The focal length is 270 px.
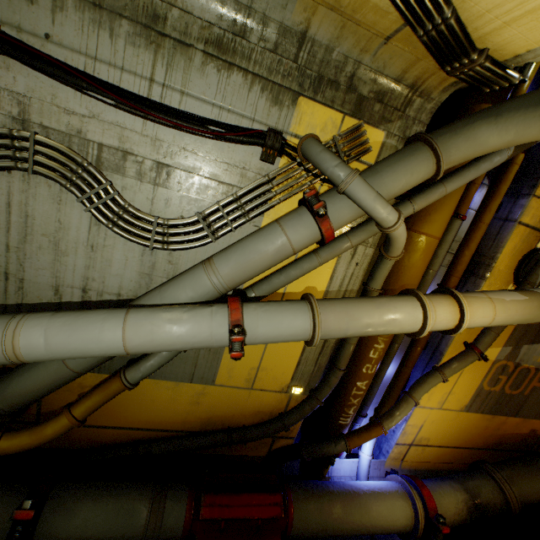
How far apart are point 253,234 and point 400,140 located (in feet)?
8.26

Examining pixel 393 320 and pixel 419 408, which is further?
pixel 419 408

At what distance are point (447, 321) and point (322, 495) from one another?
142 inches

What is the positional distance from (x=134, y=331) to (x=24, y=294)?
2.04 meters

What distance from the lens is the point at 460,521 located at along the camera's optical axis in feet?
16.7

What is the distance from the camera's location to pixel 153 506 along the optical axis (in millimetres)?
3748

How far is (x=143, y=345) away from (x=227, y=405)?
262cm

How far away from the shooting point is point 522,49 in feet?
8.30

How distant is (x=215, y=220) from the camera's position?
3.61 meters

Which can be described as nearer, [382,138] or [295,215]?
[295,215]

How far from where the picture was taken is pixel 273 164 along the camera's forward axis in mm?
3527

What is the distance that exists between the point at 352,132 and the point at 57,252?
411cm

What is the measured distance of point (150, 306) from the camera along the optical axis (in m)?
2.98

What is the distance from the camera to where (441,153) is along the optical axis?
123 inches

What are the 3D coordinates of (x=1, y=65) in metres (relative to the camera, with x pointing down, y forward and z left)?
(-2.10, 2.77, 2.75)

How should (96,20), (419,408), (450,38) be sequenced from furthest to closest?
(419,408), (96,20), (450,38)

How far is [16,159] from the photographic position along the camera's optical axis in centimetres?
299

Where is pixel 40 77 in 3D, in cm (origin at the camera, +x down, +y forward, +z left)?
(-204, 285, 242)

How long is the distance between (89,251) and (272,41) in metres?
3.40

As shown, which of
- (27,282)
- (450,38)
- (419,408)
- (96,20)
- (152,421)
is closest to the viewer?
(450,38)

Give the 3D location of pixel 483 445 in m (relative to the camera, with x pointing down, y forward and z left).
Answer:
(4.35, 6.68, -5.29)

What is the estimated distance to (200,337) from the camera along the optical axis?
285cm

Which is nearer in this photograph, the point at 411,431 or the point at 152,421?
the point at 152,421
